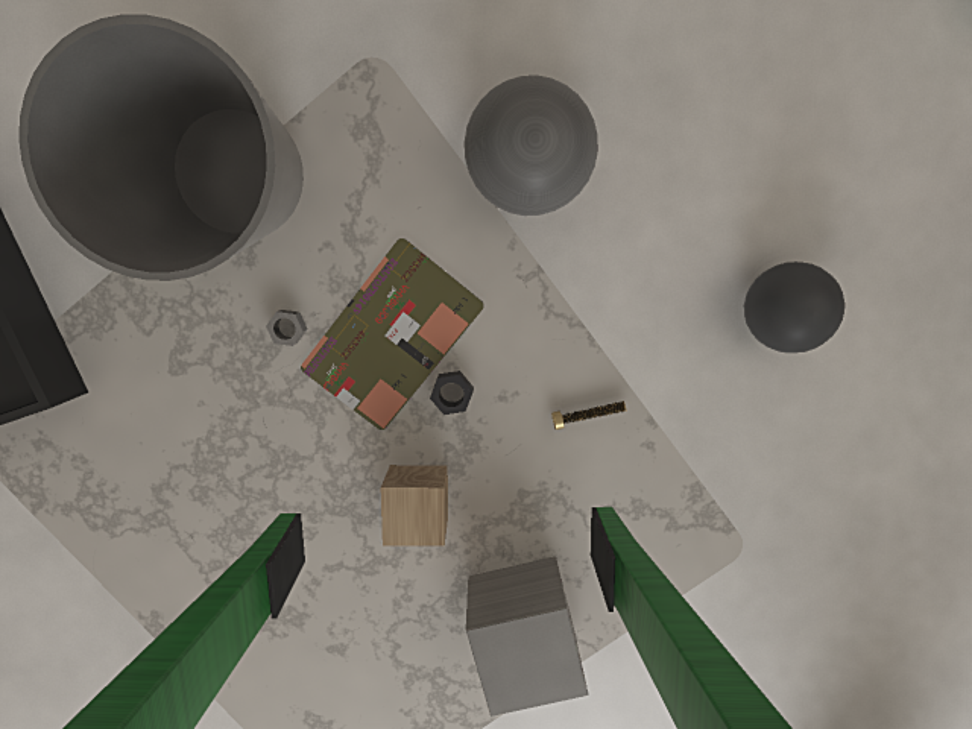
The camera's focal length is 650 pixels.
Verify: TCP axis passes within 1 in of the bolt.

no

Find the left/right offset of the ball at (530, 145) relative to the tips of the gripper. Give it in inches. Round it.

right: 1 in

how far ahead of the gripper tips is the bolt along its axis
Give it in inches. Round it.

6 in

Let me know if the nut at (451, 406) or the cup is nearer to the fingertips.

the nut

